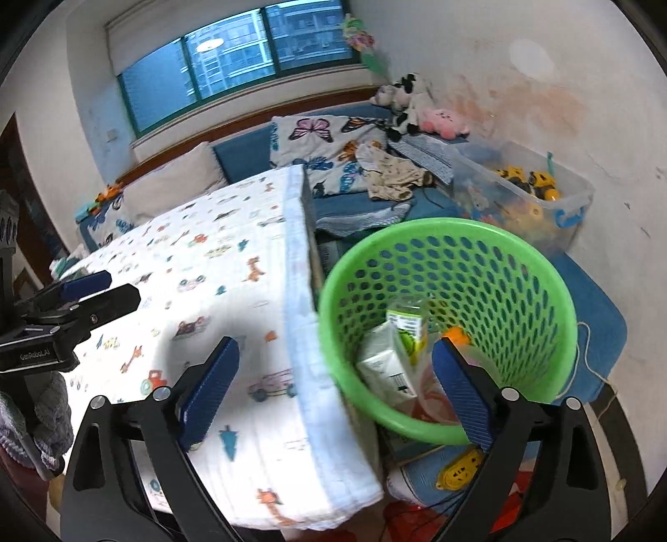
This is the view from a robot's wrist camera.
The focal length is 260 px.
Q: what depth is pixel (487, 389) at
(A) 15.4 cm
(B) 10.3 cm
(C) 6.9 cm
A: C
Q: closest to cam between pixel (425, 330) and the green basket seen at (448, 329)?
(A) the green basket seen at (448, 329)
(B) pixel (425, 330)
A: B
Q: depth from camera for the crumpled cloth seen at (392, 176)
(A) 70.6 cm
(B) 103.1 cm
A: B
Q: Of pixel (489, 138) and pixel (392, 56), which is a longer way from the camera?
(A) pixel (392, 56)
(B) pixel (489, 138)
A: A
